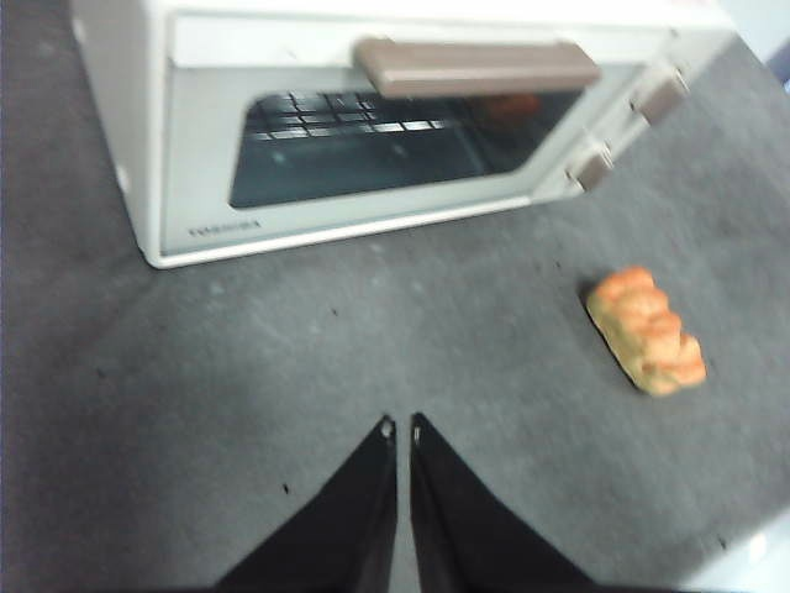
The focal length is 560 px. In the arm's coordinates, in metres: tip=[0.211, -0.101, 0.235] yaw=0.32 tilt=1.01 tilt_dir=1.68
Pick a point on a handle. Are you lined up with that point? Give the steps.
Handle: at (475, 68)
Going straight down, the gripper lands at: (277, 573)
Gap right in the image ≈ 0.037 m
Gap up in the image ≈ 0.173 m
Image right, in the arm's axes = (cos(yaw), sin(yaw)) = (cos(0.32), sin(0.32)) = (0.949, 0.315)
Image up, in the arm's axes = (-sin(yaw), cos(yaw)) = (-0.315, 0.949)
Move = gap right × image right + gap up × image up = 0.037 × (0.949, 0.315) + 0.173 × (-0.315, 0.949) = (-0.019, 0.176) m
Goal = tip + move = (0.211, -0.101) + (-0.019, 0.176) = (0.192, 0.075) m
Length of the move = √((-0.019)² + 0.176²) = 0.177 m
Lined up (within 0.02 m)? 0.177 ≥ 0.02, so no
